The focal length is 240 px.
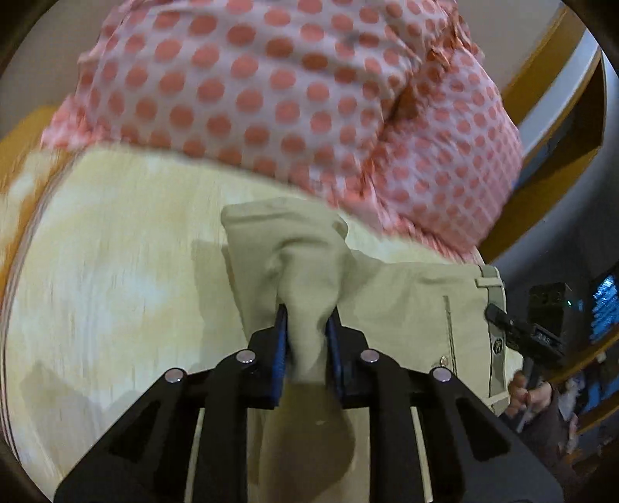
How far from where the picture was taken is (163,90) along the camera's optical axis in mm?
167

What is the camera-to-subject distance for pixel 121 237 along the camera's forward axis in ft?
0.489

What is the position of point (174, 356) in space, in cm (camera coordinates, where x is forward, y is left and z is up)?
(12.6, 8.6, -6.7)

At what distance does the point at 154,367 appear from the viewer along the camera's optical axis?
11.4cm

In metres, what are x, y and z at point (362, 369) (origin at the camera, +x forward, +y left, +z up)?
(0.075, -0.019, -0.041)

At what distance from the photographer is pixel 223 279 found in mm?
178

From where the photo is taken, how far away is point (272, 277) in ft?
0.445

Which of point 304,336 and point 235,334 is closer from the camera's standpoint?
point 304,336

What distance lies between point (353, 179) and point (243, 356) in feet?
0.990

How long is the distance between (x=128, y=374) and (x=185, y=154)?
0.226m

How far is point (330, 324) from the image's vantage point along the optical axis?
0.106m

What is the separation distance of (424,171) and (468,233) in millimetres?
205

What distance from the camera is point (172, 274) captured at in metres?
0.158

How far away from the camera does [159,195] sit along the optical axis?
0.628 feet

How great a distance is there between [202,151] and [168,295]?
167mm

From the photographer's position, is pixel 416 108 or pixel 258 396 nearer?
pixel 258 396

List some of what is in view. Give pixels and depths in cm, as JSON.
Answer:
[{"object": "yellow patterned bedspread", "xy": [116, 290], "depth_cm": 12.7}]

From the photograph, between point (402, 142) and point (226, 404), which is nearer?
point (226, 404)
